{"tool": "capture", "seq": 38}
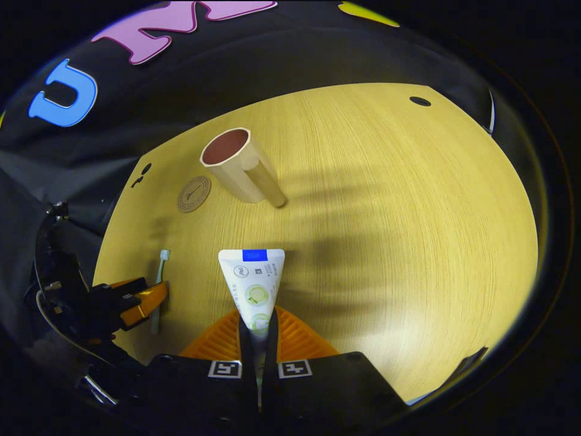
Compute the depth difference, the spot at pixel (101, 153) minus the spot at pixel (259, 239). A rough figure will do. With the spot at pixel (259, 239) set to zero depth, the spot at pixel (101, 153) sits at 21 centimeters.
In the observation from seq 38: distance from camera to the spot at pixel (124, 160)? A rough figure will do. From where the picture was taken, the spot at pixel (124, 160) is about 58 centimeters away.
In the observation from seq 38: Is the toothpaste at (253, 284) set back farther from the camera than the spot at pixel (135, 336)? nope
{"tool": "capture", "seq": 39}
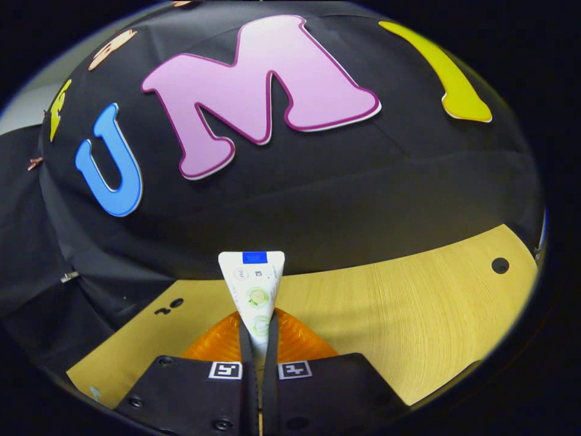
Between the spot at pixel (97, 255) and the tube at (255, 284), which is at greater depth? Looking at the spot at pixel (97, 255) and the tube at (255, 284), the one further back is the spot at pixel (97, 255).
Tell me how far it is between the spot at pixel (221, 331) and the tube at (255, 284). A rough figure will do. The distance from the spot at pixel (221, 331) to the tube at (255, 284) is 4 centimeters.
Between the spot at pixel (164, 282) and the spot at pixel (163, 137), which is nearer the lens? Measured from the camera, the closer of the spot at pixel (163, 137) and the spot at pixel (164, 282) is the spot at pixel (163, 137).
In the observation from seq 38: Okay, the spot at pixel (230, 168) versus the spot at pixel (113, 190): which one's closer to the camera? Comparing the spot at pixel (230, 168) and the spot at pixel (113, 190), the smaller distance from the camera belongs to the spot at pixel (230, 168).
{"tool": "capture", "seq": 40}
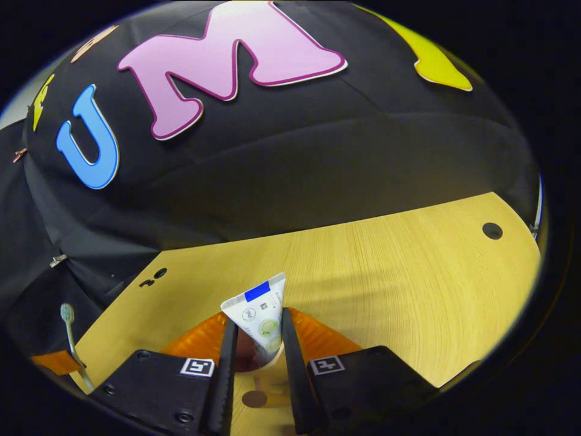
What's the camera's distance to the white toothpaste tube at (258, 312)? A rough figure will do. The white toothpaste tube at (258, 312) lies at roughly 11 centimeters from the camera.
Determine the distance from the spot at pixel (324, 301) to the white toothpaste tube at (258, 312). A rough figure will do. Measured in 3D, the distance from the spot at pixel (324, 301) to the white toothpaste tube at (258, 312) is 17 centimeters.
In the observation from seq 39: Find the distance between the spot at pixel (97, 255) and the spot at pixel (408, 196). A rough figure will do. The distance of the spot at pixel (97, 255) from the spot at pixel (408, 196) is about 109 centimeters.
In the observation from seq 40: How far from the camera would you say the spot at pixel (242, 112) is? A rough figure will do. Measured from the camera, the spot at pixel (242, 112) is 27 centimeters away.
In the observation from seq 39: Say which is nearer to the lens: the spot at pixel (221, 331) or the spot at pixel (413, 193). Between the spot at pixel (413, 193) and the spot at pixel (221, 331), the nearer to the camera turns out to be the spot at pixel (221, 331).
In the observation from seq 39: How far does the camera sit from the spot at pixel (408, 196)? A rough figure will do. The spot at pixel (408, 196) has a depth from the camera of 30 centimeters.
